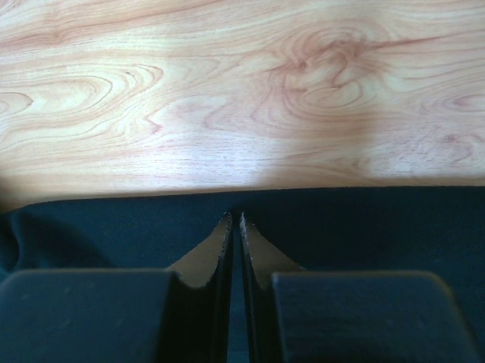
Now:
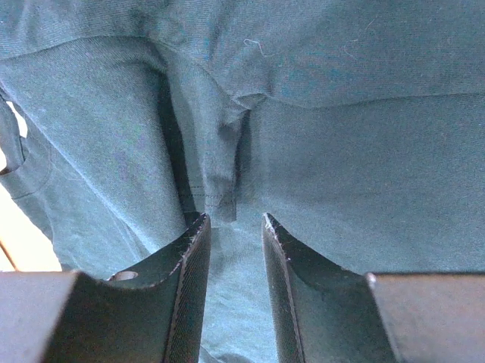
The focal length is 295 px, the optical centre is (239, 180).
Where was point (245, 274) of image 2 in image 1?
out of view
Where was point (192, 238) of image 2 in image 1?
on the gripper
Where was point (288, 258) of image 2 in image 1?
on the gripper
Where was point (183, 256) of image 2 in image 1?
on the gripper
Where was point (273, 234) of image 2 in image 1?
on the gripper
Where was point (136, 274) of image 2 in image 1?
on the gripper
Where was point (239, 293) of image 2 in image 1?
out of view
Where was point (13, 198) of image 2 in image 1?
out of view
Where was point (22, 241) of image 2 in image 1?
out of view
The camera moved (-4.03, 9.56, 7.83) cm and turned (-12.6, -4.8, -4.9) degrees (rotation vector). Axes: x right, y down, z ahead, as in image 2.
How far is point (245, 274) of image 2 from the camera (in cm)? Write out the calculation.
Same point in image 1: out of view, so can't triangulate
Estimated depth ≈ 20.7 cm
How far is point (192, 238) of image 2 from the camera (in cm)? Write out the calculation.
Same point in image 1: it moves with the camera, so can't triangulate
Estimated depth ≈ 10.8 cm
